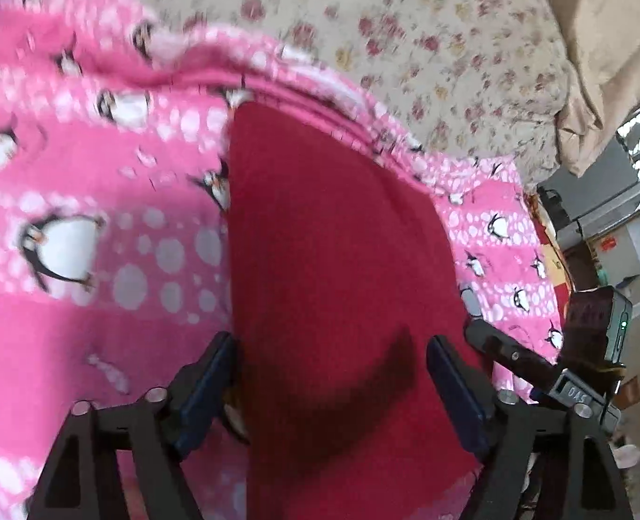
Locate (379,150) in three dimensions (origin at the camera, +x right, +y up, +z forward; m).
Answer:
(0.074, 0.140, 0.347)

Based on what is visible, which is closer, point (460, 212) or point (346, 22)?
point (346, 22)

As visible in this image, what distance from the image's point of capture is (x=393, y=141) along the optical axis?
1.084ft

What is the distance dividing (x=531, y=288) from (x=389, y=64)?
17.05 inches

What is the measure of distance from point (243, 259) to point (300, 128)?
0.121m

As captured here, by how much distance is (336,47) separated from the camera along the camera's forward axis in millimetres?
264

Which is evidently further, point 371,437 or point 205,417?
point 371,437

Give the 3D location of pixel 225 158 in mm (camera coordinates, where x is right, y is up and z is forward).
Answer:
(-76, 80, 212)

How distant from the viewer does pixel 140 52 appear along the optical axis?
156 mm

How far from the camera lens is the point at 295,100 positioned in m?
0.260

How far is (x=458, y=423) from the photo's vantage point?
79 mm

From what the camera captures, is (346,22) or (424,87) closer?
(346,22)

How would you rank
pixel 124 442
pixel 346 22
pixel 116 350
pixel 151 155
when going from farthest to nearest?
1. pixel 346 22
2. pixel 151 155
3. pixel 116 350
4. pixel 124 442

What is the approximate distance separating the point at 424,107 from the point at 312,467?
43.4cm

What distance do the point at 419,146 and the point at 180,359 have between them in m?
0.374

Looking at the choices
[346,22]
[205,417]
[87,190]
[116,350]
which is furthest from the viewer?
[346,22]

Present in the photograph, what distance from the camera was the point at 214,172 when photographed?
0.648 ft

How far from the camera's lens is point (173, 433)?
2.49 inches

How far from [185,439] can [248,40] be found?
26.4cm

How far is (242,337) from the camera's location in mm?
129

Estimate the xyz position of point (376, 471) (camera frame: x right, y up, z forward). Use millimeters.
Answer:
(25, -97, 106)

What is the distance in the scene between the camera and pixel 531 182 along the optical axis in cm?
63.9

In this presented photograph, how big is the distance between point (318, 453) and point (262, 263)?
0.307 feet
